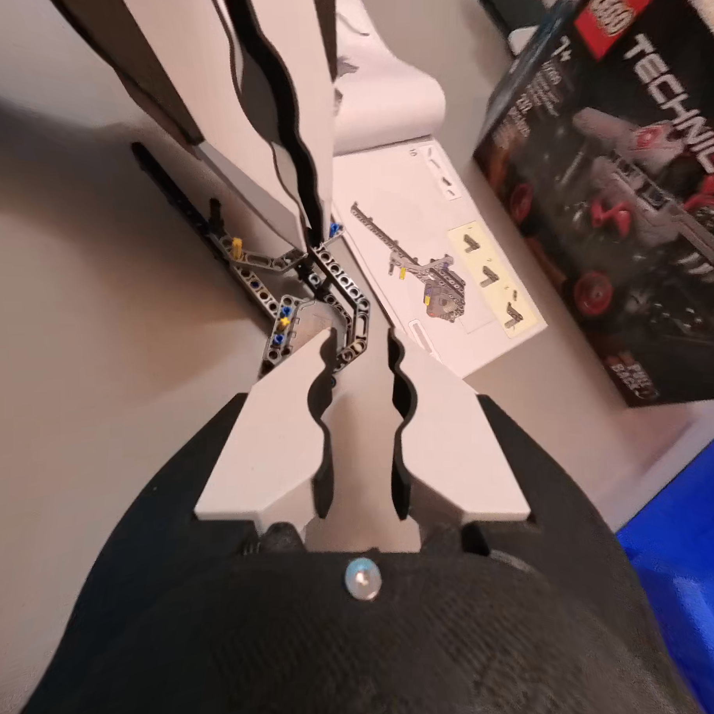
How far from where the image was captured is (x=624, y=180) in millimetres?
204

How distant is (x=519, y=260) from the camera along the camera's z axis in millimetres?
272

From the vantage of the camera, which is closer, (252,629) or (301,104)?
(252,629)

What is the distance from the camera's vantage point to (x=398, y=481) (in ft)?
0.24

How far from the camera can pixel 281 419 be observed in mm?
85

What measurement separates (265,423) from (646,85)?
0.900 ft

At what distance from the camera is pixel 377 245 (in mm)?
237

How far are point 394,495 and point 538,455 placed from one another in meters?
0.04

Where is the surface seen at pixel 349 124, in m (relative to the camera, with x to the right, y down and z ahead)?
(-0.006, -0.171, 0.234)

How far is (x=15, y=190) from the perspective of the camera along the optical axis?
0.18 m

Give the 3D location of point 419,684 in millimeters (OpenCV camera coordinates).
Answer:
(8, 41, 39)

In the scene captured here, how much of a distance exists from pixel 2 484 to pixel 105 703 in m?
0.18

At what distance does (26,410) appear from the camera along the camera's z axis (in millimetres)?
159

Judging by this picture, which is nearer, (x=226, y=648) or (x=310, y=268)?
(x=226, y=648)

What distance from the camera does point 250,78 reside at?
14.5 cm

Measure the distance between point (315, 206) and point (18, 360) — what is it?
0.558ft

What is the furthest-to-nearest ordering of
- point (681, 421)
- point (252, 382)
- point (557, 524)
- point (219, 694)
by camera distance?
point (681, 421) > point (252, 382) > point (557, 524) > point (219, 694)

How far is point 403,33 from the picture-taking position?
310 millimetres

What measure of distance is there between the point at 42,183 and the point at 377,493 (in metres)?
0.27

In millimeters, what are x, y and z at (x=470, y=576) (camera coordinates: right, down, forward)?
(18, 35, 49)

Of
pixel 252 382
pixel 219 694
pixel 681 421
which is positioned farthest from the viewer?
pixel 681 421

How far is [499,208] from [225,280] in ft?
0.80

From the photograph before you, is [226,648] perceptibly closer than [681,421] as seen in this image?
Yes
